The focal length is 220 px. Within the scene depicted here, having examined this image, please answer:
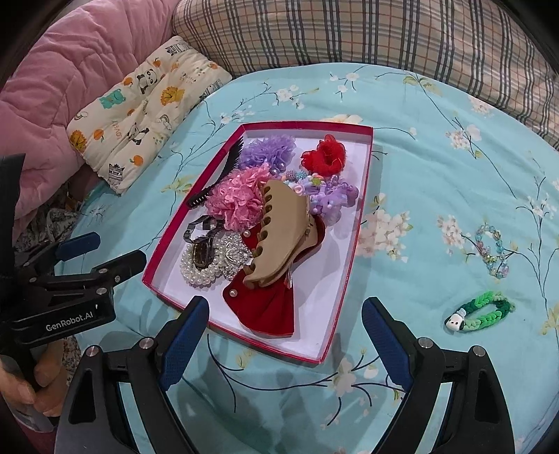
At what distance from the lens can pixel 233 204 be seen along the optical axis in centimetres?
23.2

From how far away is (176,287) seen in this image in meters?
0.22

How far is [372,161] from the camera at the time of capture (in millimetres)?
250

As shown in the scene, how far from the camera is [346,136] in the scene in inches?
10.72

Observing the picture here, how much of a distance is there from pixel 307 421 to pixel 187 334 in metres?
0.13

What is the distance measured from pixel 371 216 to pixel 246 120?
0.958ft

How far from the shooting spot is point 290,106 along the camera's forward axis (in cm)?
33.3

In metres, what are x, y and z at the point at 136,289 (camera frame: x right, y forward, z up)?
(-0.193, 0.231, -0.065)

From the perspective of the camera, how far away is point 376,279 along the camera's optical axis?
0.599 ft

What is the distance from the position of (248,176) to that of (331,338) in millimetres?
186

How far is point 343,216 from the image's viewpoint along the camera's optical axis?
0.22 meters

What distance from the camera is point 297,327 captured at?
0.18 metres

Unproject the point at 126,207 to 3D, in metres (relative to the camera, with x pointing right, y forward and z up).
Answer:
(-0.303, 0.333, 0.063)

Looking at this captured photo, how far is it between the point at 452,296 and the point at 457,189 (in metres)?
0.14

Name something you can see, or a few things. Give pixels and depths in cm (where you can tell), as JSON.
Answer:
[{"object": "watch", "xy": [202, 253], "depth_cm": 22.0}, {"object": "beaded bracelet", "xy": [493, 250]}, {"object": "cartoon-print pillow", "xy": [146, 111], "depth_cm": 38.2}, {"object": "green braided bracelet", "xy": [481, 308]}, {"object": "plaid blanket", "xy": [367, 35]}, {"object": "red-rimmed white box", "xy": [340, 256], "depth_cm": 20.0}]

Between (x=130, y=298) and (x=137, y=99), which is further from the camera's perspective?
(x=137, y=99)

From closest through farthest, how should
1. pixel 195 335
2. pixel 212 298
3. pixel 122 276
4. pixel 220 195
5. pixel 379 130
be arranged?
pixel 195 335
pixel 122 276
pixel 212 298
pixel 220 195
pixel 379 130

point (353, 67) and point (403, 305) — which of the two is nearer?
point (403, 305)
